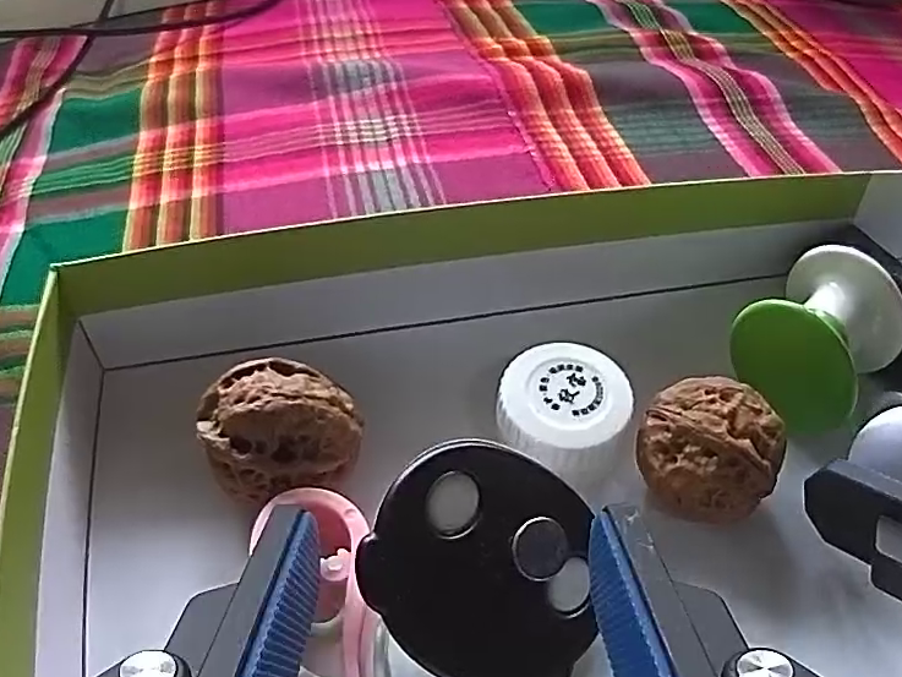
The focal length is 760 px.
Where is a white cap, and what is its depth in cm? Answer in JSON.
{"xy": [564, 404], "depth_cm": 14.4}
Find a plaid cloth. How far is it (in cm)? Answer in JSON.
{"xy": [619, 61], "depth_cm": 27.9}
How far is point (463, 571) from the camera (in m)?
0.118
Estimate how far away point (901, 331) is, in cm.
15.1
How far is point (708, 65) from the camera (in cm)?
27.9
